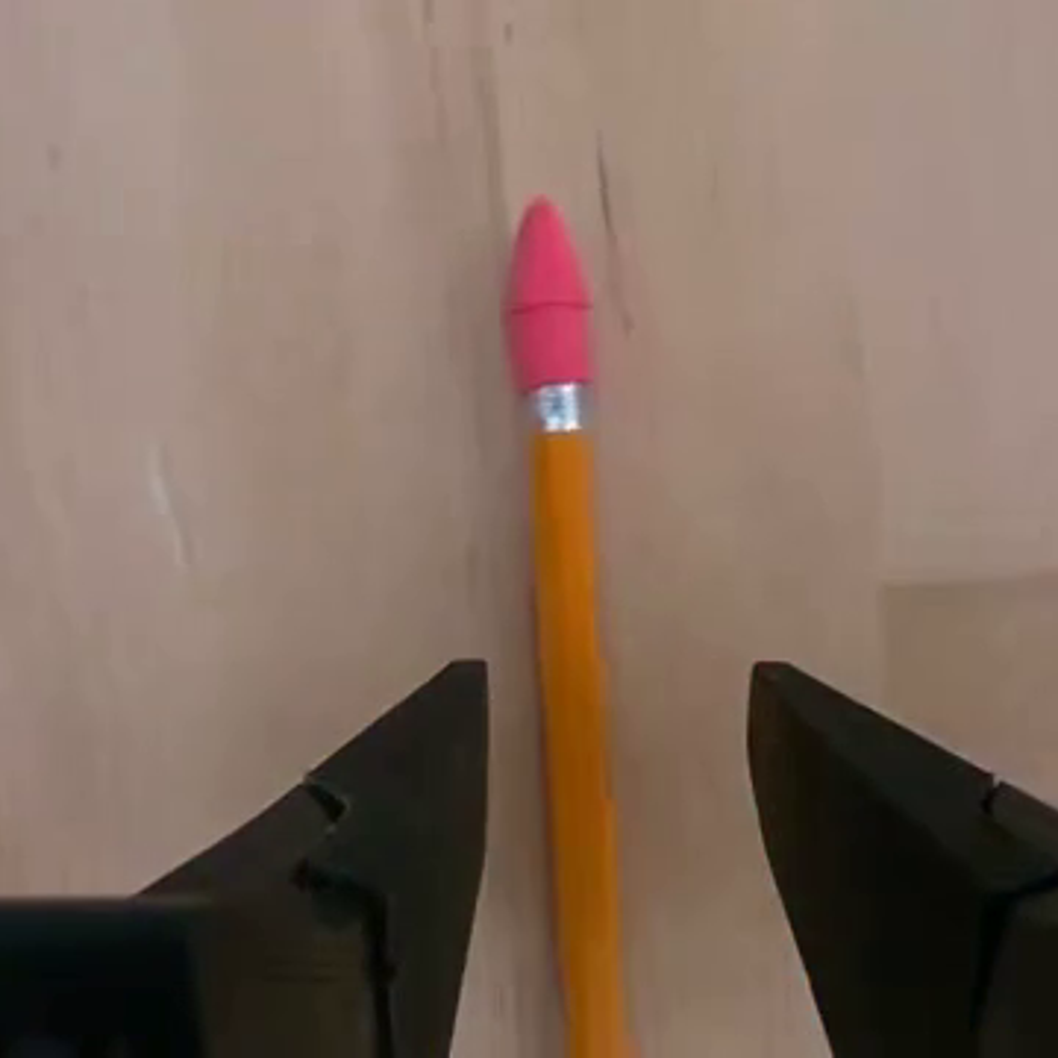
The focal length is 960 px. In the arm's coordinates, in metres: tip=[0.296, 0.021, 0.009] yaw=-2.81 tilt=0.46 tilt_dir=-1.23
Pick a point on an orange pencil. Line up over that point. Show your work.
Orange pencil: pixel (568, 706)
Going straight down, the gripper lands at: (622, 688)
Gap right in the image ≈ -0.007 m
Gap up in the image ≈ -0.002 m
Image right, in the arm's axes = (cos(yaw), sin(yaw)) = (cos(-2.81), sin(-2.81)) = (-0.946, -0.326)
Image up, in the arm's axes = (-sin(yaw), cos(yaw)) = (0.326, -0.946)
Move = gap right * image right + gap up * image up = -0.007 * (-0.946, -0.326) + (-0.002) * (0.326, -0.946) = (0.006, 0.004) m
New position = tip + move = (0.296, 0.021) + (0.006, 0.004) = (0.302, 0.025) m
Distance to move = sqrt(0.006^2 + 0.004^2) = 0.007 m
Lined up already (within 0.02 m)? 0.007 < 0.02, so yes
